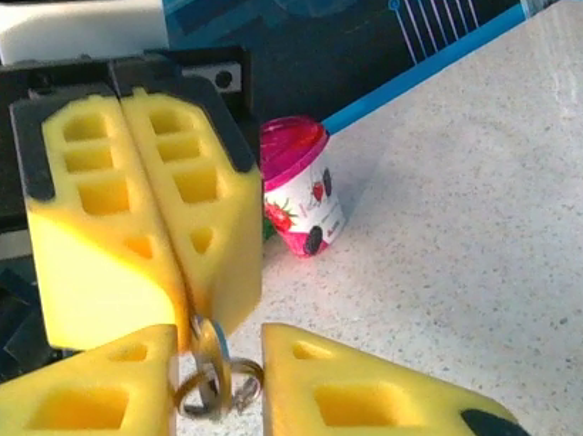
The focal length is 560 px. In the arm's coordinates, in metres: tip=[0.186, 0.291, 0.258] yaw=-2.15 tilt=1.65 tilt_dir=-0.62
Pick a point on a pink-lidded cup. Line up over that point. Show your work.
Pink-lidded cup: at (302, 205)
Spot straight below the gripper: (219, 352)
Gap right in the image ≈ 0.000 m
Gap up in the image ≈ 0.365 m
Image right, in the arm's axes = (cos(yaw), sin(yaw)) = (cos(-2.15), sin(-2.15)) = (-0.547, -0.837)
Image up, in the arm's axes = (-sin(yaw), cos(yaw)) = (0.837, -0.547)
Move = gap right · image right + gap up · image up = 0.000 · (-0.547, -0.837) + 0.365 · (0.837, -0.547) = (0.306, -0.200) m
New position = tip + move = (0.186, 0.291) + (0.306, -0.200) = (0.492, 0.091) m
Length of the move = √(0.306² + (-0.200)²) = 0.366 m
Lined up already (within 0.02 m)? 0.366 ≥ 0.02, so no
